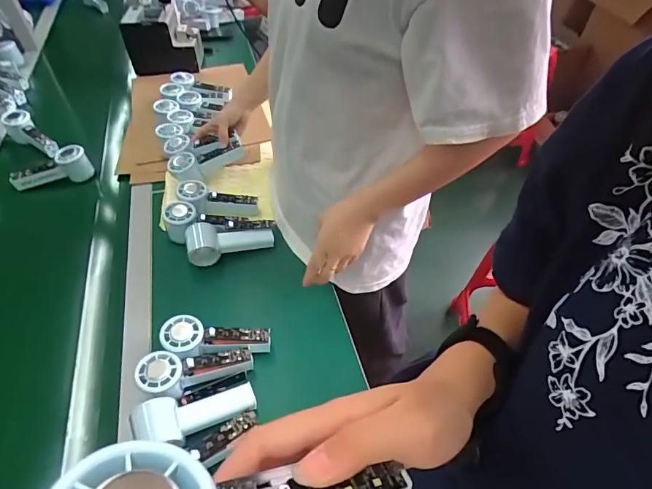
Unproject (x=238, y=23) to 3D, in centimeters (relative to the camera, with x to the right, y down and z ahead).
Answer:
(-26.1, -65.7, 126.6)

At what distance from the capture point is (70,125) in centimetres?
135.9

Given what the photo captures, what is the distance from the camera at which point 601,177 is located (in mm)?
224

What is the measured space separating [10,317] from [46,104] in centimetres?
80.7

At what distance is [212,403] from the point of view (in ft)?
1.766

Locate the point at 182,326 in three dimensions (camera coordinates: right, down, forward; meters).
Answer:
(-0.196, 0.112, 0.579)

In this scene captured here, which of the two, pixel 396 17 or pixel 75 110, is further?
pixel 75 110

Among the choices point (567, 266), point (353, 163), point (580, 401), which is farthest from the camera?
point (353, 163)

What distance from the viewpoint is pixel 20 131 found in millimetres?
915

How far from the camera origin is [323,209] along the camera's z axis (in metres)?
0.648

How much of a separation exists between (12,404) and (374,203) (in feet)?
2.229

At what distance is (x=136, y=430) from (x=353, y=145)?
1.487ft

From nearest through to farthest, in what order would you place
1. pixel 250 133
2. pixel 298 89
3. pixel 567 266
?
pixel 567 266 → pixel 298 89 → pixel 250 133

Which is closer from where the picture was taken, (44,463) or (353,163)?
(353,163)

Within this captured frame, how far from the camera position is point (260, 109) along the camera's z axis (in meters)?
0.930

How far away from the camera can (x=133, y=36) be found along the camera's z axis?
1.034 meters

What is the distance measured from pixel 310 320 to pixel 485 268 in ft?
2.685

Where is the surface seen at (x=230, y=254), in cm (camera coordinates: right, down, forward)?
(-16.3, 1.7, 72.6)

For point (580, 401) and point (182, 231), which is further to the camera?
point (182, 231)

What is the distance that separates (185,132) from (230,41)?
20.84 inches

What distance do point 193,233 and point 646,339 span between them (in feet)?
2.043

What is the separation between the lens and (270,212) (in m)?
0.859

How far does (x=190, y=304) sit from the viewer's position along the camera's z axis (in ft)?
2.348
